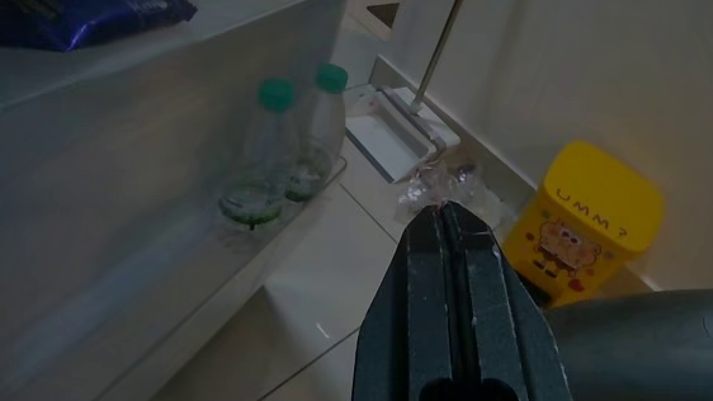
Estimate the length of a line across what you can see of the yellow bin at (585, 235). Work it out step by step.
True span ≈ 19.1 cm
Edge pixels: (529, 200), (630, 263)
Apparent span = √((630 − 529)² + (263 − 200)²) = 119 px
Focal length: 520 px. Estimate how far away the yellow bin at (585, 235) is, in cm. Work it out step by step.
Depth = focal length × true span / apparent span = 520 × 19.1 / 119 = 83.5 cm
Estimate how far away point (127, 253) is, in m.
0.394
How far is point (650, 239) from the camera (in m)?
0.845
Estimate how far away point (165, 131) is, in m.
0.344
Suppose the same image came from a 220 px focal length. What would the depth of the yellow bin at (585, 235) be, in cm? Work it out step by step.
Depth = focal length × true span / apparent span = 220 × 19.1 / 119 = 35.3 cm
